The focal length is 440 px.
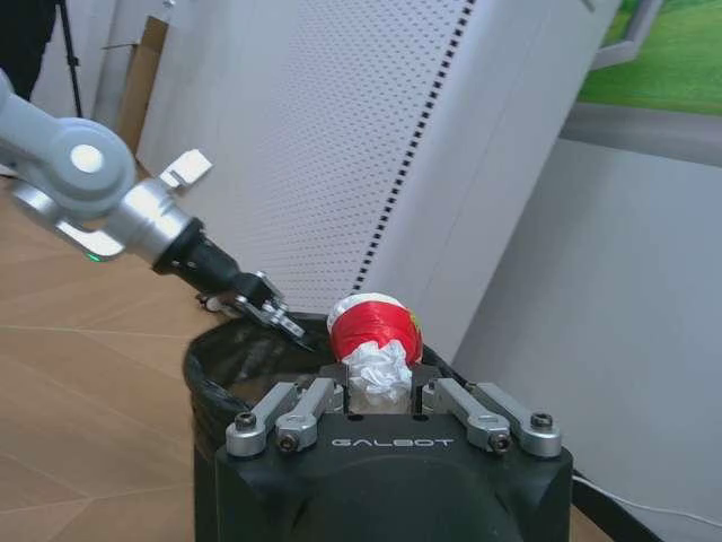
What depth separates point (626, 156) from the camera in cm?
90.3

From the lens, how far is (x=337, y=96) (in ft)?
2.539

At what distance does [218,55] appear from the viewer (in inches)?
58.51

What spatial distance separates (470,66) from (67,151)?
48.9cm

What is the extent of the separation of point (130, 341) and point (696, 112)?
3.800ft

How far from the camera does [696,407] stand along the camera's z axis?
75.4 cm

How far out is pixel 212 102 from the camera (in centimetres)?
145.8

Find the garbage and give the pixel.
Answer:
(372, 339)

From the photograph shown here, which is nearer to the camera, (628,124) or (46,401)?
(46,401)

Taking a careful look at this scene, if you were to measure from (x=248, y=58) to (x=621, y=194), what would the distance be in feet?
3.398

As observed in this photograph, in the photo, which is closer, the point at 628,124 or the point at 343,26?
the point at 343,26

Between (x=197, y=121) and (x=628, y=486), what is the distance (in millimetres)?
1596

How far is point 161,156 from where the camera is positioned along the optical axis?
1.875 metres

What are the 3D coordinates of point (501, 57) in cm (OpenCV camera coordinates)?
(20.3, -30.1, 60.7)

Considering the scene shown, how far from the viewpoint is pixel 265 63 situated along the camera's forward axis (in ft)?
3.824

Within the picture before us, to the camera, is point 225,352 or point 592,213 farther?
point 592,213

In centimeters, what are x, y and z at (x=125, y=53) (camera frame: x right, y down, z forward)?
(-124.6, -120.1, 238.5)

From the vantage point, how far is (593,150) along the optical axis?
957mm
